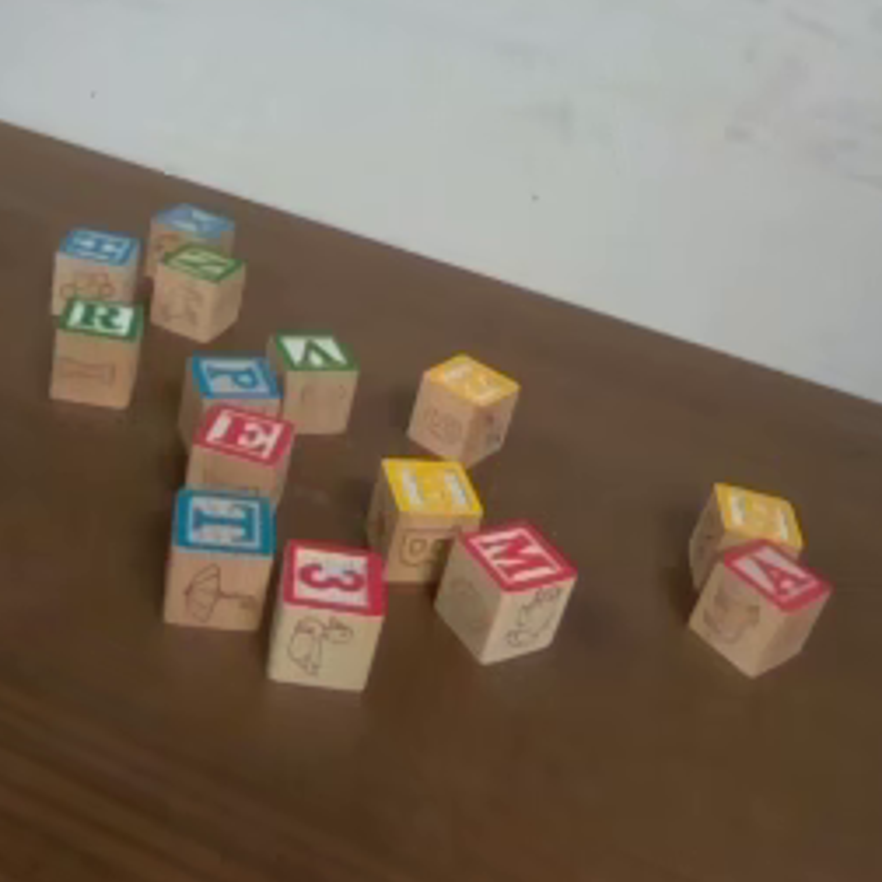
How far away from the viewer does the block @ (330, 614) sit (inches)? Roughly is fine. 13 inches
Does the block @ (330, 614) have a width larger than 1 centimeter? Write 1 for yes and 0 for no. 1
